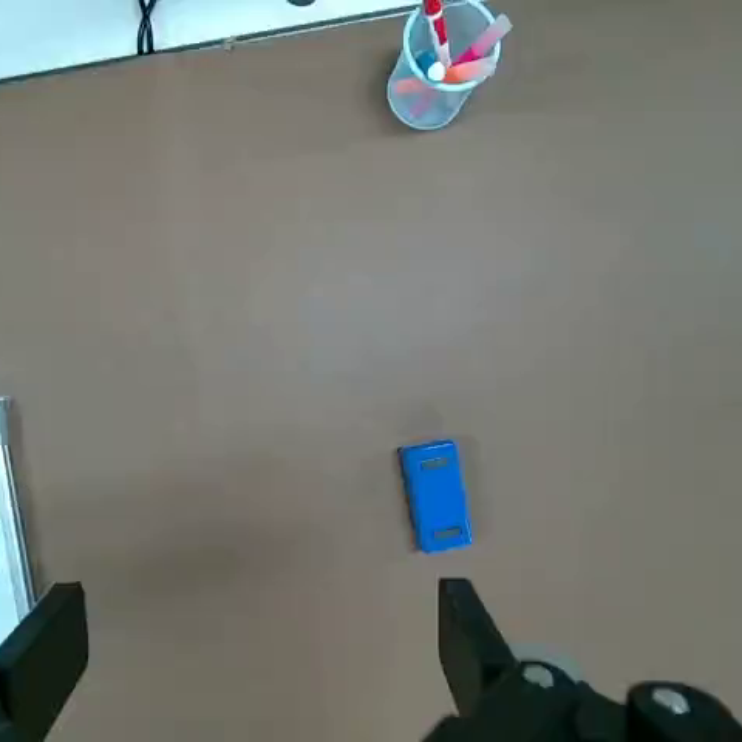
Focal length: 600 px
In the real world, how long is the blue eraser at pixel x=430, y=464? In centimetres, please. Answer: 11.2cm.
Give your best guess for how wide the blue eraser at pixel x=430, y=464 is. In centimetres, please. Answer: 5.6cm.
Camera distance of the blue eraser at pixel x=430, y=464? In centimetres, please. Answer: 60.0cm.
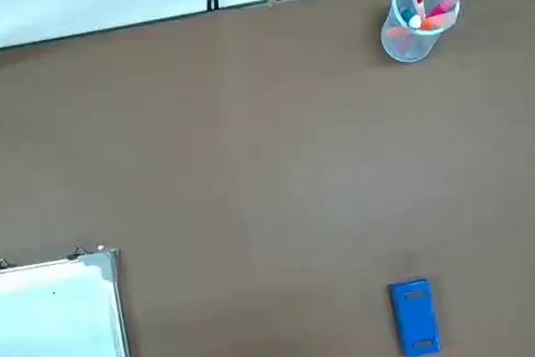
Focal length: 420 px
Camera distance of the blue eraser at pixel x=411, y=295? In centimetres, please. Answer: 60.2cm.
